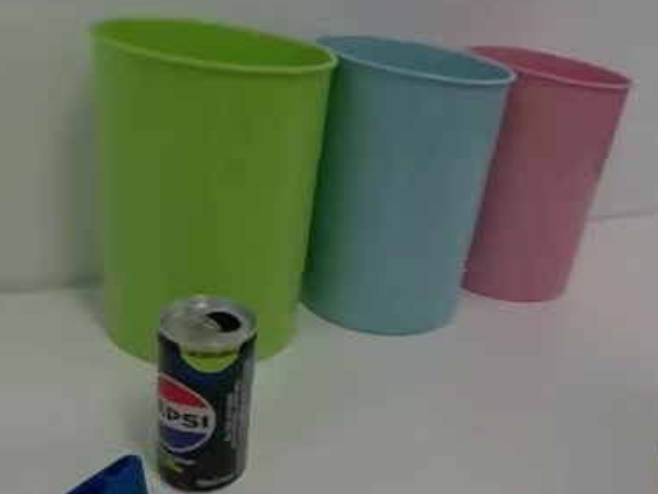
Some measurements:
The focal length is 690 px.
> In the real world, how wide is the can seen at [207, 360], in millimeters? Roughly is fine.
Just about 48 millimetres.
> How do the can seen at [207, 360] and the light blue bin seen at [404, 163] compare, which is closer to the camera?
The can, I think.
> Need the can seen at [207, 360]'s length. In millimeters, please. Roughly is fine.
About 111 millimetres.
